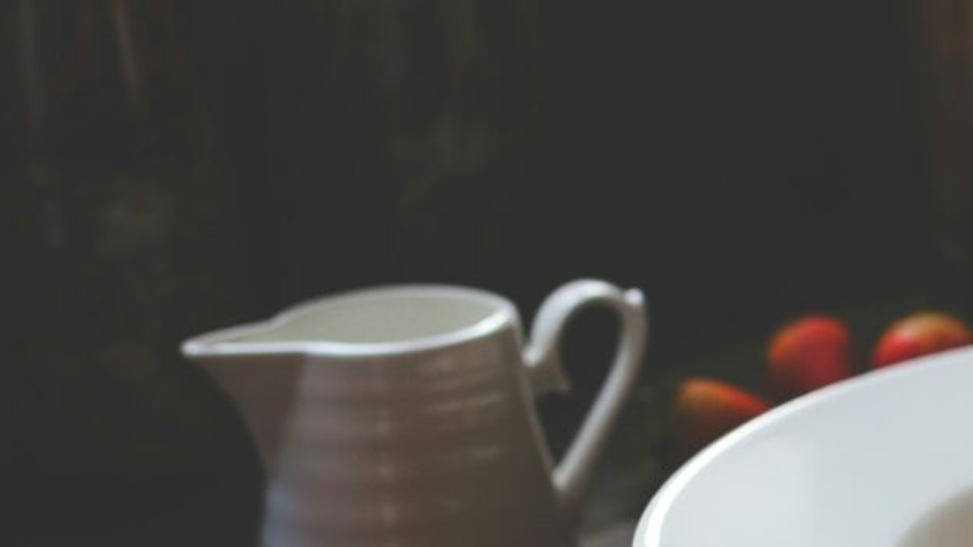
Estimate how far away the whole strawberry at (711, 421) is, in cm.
90.0
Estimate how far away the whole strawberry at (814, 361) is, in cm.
94.5
